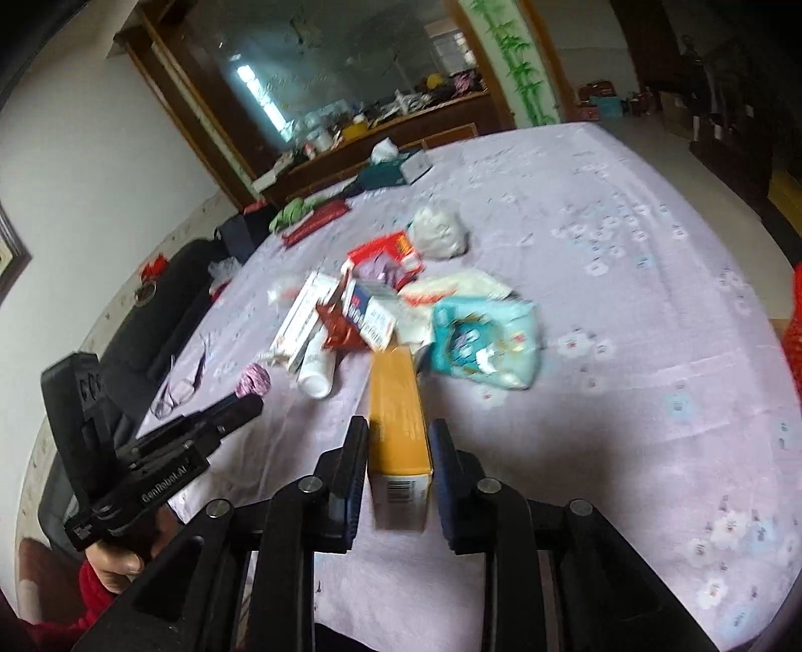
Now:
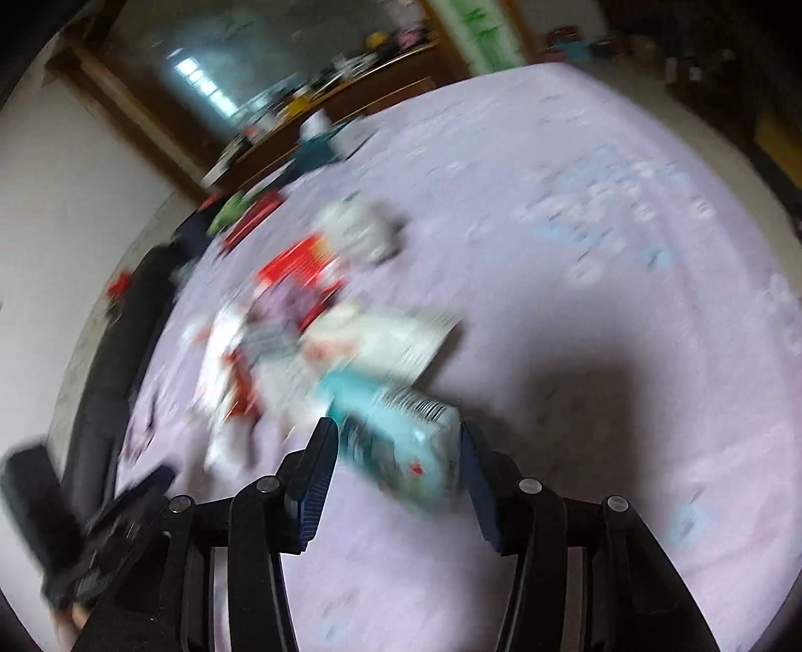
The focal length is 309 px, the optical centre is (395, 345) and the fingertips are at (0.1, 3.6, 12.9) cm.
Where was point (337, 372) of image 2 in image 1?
[448, 300]
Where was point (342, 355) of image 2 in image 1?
[440, 298]
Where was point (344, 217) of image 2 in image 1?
[437, 217]
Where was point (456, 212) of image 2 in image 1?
[510, 229]
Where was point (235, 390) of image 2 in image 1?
[331, 329]
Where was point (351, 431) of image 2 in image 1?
[459, 336]
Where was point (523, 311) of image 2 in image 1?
[556, 287]
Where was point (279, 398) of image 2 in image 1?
[387, 323]
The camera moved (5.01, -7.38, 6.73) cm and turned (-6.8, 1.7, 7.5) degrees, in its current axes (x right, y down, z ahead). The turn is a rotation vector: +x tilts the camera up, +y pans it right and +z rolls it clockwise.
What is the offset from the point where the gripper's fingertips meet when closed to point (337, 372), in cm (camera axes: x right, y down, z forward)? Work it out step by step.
Match in image 1: (448, 300)
Lens distortion: small
Without the rotation = (448, 300) rotated by (6.8, -1.7, -7.5) degrees = (431, 256)
Shift in y = 256 - 372 = -116 px
Pixels from centre = 256 - 345 = -89 px
Depth = (focal length * move down - pixels from centre * move ahead) / shift = (309 * (-7.38) - (-89) * 6.73) / (-116) = (-2280.42 - (-598.97)) / (-116) = -1681.45 / (-116) = 14.5 cm
Right of the camera = (x - centre x) * depth / focal length = (337 - 395) * 14.5 / 309 = -2.7 cm
Down from the camera = (y - centre y) * depth / focal length = (372 - 345) * 14.5 / 309 = 1.3 cm
Offset = (right, down, depth) - fingertips = (-2.7, 1.3, 14.5) - (0.1, 3.6, 12.9) = (-2.8, -2.3, 1.6) cm
Would the fingertips close on that exact spot? no
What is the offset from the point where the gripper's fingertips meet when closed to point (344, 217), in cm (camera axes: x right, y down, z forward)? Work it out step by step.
Match in image 1: (437, 217)
Lens distortion: too large to triangulate
Estimated depth ~ 20.4 cm
Right of the camera ~ -3.6 cm
Down from the camera ~ -9.1 cm
Offset = (right, down, depth) - fingertips = (-3.6, -9.1, 20.4) - (0.1, 3.6, 12.9) = (-3.7, -12.7, 7.5) cm
Would the fingertips close on that exact spot? no
